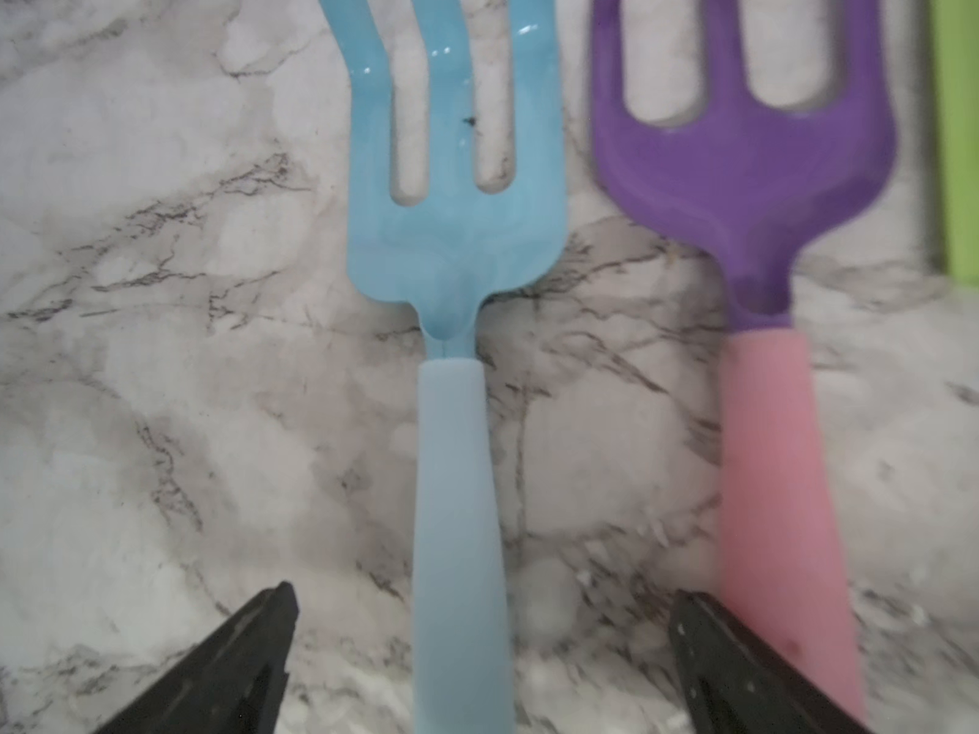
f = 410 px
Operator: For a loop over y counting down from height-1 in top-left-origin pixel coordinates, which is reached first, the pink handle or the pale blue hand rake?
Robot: the pink handle
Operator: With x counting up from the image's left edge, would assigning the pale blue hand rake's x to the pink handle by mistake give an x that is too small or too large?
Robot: too small
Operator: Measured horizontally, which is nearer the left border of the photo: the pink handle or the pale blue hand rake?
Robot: the pale blue hand rake
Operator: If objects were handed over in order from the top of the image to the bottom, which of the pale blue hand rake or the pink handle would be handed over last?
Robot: the pink handle
